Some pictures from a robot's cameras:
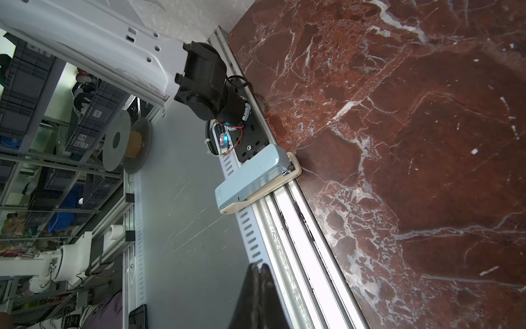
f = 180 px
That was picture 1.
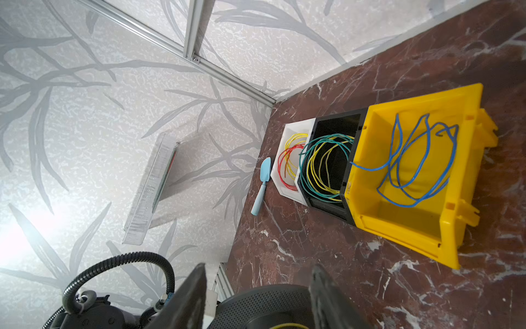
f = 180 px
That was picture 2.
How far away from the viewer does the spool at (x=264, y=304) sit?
9.3 inches or so.
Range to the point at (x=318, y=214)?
Maybe 16.8 inches.
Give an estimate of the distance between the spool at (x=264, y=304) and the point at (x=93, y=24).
Best guess: 35.4 inches.
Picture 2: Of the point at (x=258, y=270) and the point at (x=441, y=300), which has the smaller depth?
The point at (x=441, y=300) is the nearer one.
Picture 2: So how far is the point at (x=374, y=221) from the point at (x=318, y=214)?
Looks like 6.3 inches.
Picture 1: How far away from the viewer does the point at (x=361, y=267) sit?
8.8 inches or so.
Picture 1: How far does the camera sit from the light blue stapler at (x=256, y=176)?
The light blue stapler at (x=256, y=176) sits about 10.4 inches away.
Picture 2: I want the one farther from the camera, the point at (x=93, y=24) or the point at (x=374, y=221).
The farther one is the point at (x=93, y=24).
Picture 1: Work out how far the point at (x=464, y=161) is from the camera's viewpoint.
It's 7.6 inches away.
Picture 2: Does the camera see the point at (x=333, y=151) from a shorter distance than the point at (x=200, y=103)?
Yes.
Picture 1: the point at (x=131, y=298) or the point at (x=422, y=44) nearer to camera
Looks like the point at (x=422, y=44).
